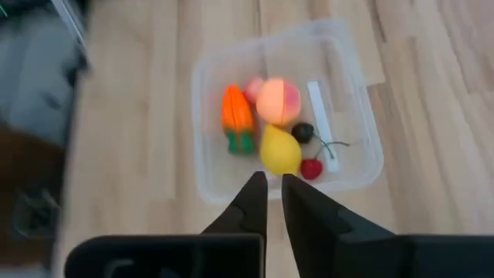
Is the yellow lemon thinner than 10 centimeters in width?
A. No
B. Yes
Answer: B
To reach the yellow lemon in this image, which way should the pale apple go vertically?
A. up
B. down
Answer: B
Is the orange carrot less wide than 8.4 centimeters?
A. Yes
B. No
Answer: A
